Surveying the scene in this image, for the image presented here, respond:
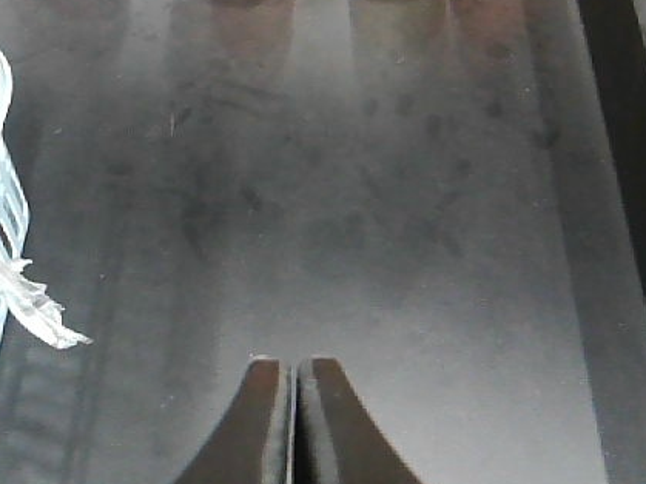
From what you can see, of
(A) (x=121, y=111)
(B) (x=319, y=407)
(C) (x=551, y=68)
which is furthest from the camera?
(C) (x=551, y=68)

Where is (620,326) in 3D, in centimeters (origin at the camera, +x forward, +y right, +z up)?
(49.8, 18.9, -5.3)

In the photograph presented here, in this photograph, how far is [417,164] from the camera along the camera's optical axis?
547mm

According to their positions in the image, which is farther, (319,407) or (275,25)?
(275,25)

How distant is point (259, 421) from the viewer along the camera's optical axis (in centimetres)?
9.4

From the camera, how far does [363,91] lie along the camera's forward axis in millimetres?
573

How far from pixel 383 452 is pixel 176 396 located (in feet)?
1.256

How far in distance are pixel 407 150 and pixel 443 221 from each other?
0.201ft

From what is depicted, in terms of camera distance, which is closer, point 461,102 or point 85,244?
point 85,244

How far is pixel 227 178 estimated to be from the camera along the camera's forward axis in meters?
0.529

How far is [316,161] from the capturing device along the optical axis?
1.775 ft

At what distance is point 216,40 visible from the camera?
58.6 cm

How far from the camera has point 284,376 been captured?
0.108 meters

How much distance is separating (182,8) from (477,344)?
0.343 meters

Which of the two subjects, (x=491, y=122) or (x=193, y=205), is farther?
(x=491, y=122)

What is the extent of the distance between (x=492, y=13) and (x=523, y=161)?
0.142 meters

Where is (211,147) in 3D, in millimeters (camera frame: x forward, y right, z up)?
(539, -79, 68)

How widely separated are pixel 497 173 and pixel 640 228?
0.328ft

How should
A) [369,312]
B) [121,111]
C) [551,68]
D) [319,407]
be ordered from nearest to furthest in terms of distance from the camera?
[319,407]
[369,312]
[121,111]
[551,68]

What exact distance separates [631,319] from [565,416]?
0.271 ft

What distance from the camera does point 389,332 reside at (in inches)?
19.12

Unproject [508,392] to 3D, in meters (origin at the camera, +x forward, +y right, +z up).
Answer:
(0.473, 0.112, -0.091)

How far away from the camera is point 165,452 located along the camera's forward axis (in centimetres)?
44.0
